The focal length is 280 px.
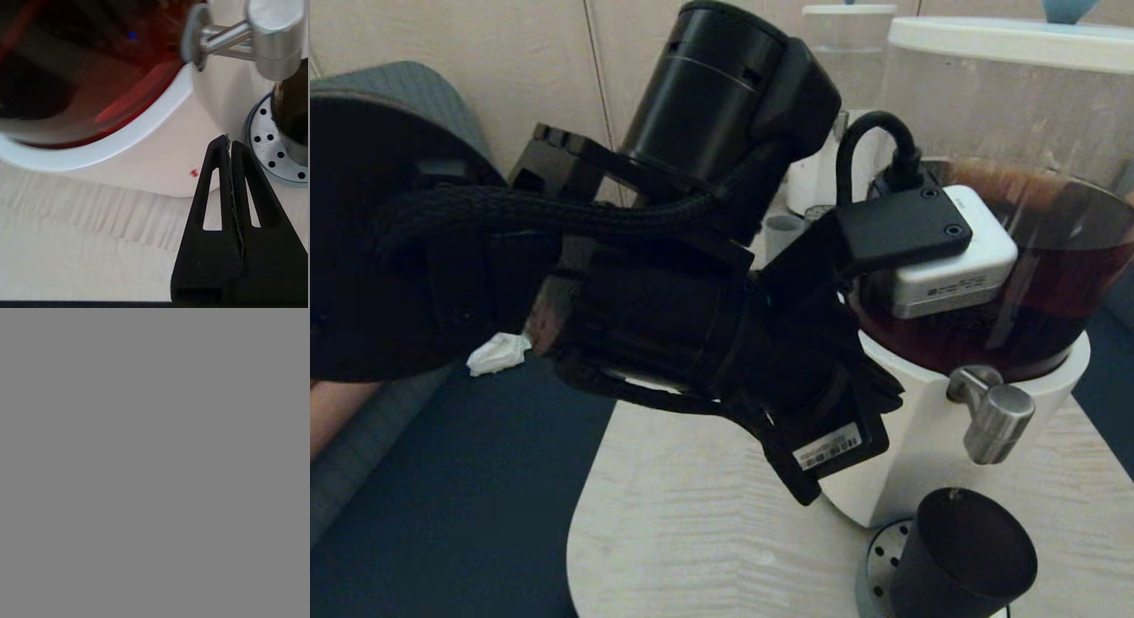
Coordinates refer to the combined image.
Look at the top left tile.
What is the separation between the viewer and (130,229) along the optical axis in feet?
1.37

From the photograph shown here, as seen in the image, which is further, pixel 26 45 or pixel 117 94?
pixel 117 94

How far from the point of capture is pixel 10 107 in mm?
143

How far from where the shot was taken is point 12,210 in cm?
52.5

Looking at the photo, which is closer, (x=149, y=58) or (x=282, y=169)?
(x=149, y=58)

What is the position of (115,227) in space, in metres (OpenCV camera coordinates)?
(-0.055, 0.109, 0.430)

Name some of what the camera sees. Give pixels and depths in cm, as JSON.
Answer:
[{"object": "tap", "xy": [274, 36], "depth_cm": 12.0}]

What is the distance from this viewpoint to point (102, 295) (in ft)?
1.35

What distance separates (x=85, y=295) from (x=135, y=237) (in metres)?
0.11

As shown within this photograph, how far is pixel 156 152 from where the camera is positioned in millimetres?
191

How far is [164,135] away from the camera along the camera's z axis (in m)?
0.17

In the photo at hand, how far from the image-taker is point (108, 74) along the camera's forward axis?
5.85 inches

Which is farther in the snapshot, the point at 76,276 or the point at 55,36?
the point at 76,276

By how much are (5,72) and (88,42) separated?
0.04 metres

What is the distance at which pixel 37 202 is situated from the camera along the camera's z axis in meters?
0.51

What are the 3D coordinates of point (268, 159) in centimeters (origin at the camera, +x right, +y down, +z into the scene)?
(12.9, 0.6, 30.3)

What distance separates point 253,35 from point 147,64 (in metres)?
0.06

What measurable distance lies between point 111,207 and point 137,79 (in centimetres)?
31.4
